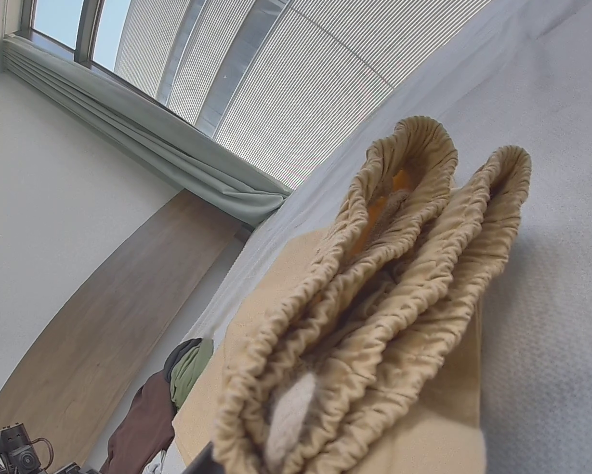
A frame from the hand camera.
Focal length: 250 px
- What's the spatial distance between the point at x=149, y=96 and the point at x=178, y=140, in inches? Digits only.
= 14.9
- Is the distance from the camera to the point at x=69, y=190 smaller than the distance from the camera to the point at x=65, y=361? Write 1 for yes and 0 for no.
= 0
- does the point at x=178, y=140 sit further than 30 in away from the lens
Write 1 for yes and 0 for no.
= 1
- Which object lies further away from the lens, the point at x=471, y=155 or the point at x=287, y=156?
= point at x=287, y=156
